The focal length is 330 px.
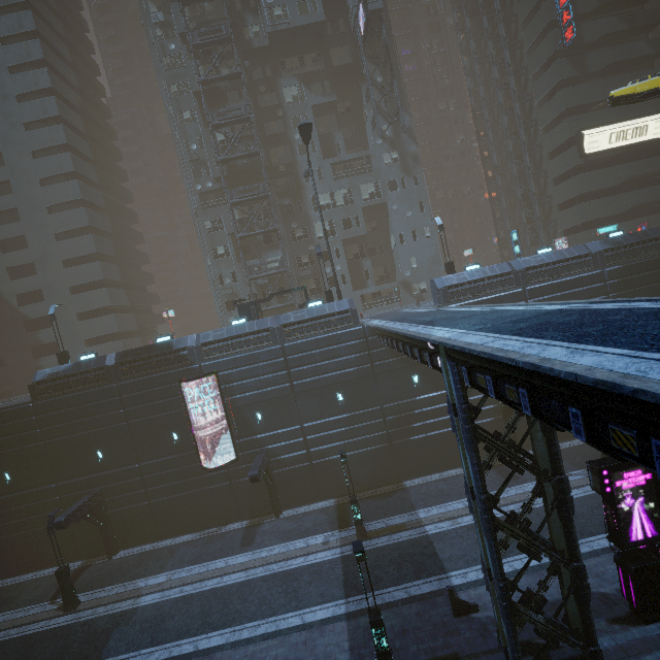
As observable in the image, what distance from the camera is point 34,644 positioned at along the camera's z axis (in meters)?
17.4

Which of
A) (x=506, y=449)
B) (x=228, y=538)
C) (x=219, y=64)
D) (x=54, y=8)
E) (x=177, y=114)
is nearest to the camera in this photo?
(x=506, y=449)

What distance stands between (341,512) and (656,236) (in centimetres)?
3051

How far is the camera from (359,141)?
1625 inches

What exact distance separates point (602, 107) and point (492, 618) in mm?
48798

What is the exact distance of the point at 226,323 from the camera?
121 ft

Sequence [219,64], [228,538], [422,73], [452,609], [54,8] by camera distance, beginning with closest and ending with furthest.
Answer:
[452,609] → [228,538] → [219,64] → [54,8] → [422,73]

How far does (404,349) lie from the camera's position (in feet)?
53.3

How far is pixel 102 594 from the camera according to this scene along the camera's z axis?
19.9 meters

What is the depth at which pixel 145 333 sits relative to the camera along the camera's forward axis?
45188 mm

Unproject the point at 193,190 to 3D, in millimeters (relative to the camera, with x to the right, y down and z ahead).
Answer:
(-14971, -15310, 36156)

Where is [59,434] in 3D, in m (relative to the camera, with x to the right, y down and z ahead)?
(-19.12, 7.39, 23.31)

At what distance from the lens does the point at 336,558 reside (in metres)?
18.5

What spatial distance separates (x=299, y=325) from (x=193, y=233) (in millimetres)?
53493

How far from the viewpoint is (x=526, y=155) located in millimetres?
38969

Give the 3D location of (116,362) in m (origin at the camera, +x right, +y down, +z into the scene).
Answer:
(-15.41, 2.34, 23.77)

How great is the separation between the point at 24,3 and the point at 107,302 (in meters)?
32.7

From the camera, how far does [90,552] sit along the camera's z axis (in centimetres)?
2405

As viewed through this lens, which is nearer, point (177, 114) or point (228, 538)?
point (228, 538)

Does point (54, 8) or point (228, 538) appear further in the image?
point (54, 8)

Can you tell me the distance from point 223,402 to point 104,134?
4575cm

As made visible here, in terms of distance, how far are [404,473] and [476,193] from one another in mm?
57059

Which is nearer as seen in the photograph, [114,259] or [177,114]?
[177,114]
